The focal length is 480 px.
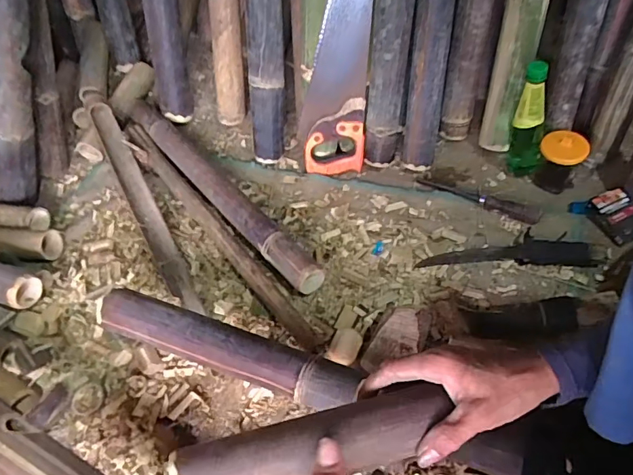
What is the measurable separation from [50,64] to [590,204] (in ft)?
3.302

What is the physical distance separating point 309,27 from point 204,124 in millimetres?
353

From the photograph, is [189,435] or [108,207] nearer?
[189,435]

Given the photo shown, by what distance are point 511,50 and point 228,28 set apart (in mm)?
537

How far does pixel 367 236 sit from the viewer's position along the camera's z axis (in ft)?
2.769

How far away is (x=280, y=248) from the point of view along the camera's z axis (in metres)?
0.777

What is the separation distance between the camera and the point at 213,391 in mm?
716

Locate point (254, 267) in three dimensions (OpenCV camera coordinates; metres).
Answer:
(-0.102, 0.051, 0.801)

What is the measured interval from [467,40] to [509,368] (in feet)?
2.145

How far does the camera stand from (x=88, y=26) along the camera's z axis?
4.082 feet

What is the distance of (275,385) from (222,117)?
0.645 m

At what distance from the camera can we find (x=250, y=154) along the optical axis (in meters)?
1.040

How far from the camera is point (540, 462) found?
19.40 inches

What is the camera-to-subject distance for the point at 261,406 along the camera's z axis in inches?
27.19

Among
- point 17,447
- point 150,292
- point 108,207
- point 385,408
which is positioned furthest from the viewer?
point 108,207

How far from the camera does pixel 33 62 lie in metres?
0.899

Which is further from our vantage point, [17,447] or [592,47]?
[592,47]

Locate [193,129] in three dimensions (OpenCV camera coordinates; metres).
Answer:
(-0.269, -0.237, 1.087)

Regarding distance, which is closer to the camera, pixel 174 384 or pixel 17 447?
pixel 17 447

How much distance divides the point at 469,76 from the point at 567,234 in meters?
0.349

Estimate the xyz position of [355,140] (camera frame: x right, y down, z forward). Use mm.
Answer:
(76, -182, 907)

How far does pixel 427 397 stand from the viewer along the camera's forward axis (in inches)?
16.03

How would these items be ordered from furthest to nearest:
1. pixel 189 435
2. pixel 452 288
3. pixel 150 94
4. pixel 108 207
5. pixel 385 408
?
pixel 150 94
pixel 108 207
pixel 452 288
pixel 189 435
pixel 385 408
